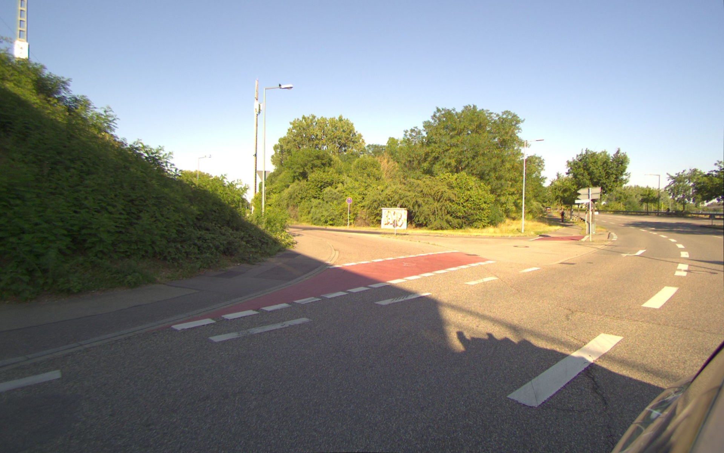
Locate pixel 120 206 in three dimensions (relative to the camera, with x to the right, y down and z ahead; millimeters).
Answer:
(-4890, -312, 7724)

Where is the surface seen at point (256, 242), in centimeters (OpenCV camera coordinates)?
(-336, 65, 1250)

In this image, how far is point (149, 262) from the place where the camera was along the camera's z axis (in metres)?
8.32

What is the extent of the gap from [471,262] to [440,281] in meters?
3.97

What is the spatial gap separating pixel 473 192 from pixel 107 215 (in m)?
33.2

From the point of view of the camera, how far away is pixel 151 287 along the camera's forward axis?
748cm

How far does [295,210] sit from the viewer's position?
1841 inches

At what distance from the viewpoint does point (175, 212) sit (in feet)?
32.8

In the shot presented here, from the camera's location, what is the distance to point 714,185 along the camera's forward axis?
1651 inches

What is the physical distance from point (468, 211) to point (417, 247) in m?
21.1

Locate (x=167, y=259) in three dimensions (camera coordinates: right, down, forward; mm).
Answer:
(-4501, 851, 8894)

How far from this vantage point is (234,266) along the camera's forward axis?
33.4 ft

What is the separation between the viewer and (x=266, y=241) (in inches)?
540

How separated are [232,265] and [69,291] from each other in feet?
13.5

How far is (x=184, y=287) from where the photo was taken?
7.55 meters

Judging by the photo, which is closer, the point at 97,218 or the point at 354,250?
the point at 97,218

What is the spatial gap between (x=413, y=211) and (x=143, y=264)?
3060 centimetres

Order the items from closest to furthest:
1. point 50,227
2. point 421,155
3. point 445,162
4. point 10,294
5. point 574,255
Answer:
point 10,294
point 50,227
point 574,255
point 445,162
point 421,155

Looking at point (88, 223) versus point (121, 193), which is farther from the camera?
point (121, 193)

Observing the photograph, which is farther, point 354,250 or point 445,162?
point 445,162

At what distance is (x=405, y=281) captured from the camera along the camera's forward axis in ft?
28.9

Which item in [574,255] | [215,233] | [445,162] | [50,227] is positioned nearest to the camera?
[50,227]

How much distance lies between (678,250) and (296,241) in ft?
56.7
